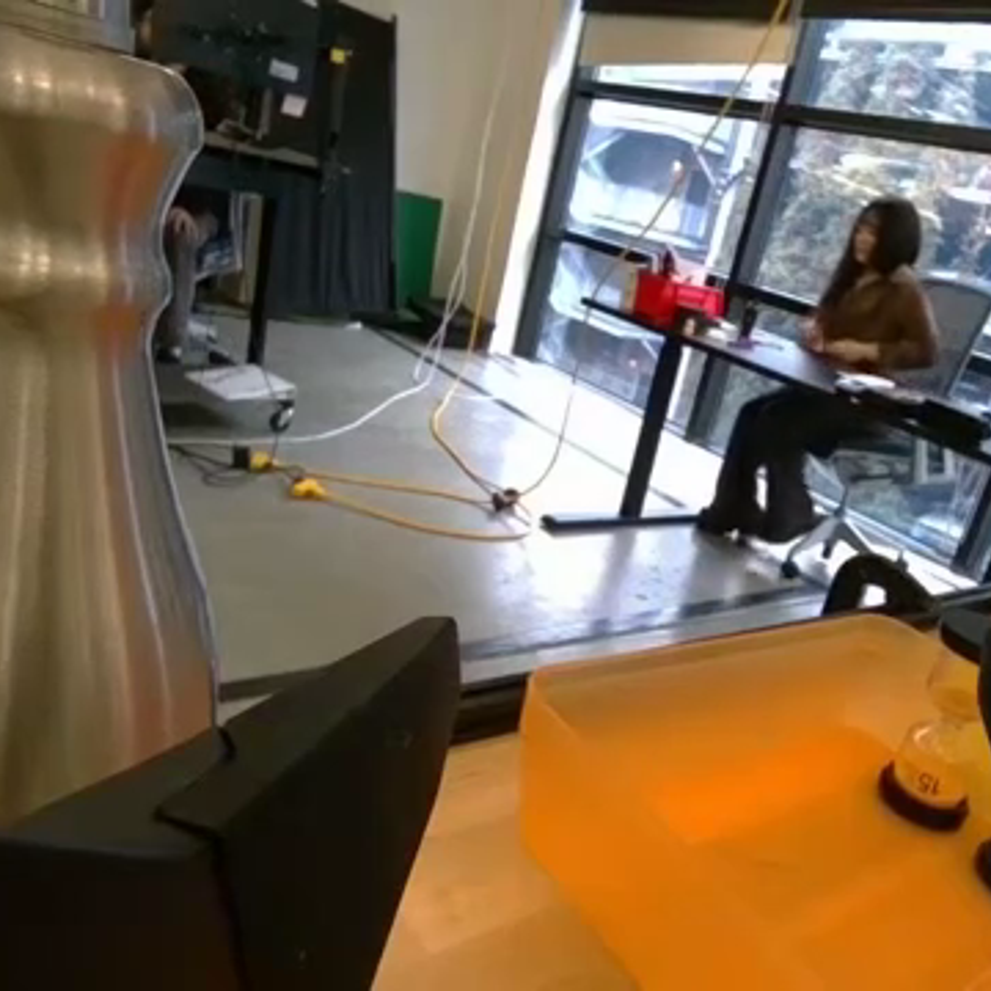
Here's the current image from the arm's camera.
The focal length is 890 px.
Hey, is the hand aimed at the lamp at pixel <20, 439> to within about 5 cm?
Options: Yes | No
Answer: No
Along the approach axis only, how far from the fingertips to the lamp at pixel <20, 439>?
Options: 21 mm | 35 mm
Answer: 35 mm
